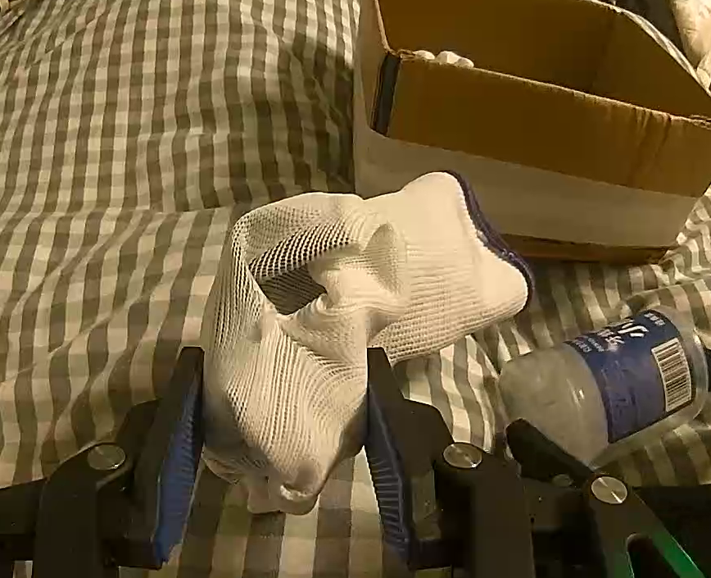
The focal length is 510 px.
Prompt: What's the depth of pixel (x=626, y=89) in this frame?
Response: approximately 33.2 centimeters

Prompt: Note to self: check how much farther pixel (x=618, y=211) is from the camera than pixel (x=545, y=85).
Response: approximately 5.4 centimeters

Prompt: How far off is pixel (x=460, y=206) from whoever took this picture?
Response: approximately 16.7 centimeters

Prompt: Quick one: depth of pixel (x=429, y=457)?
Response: approximately 8.4 centimeters

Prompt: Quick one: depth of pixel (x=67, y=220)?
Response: approximately 25.9 centimeters

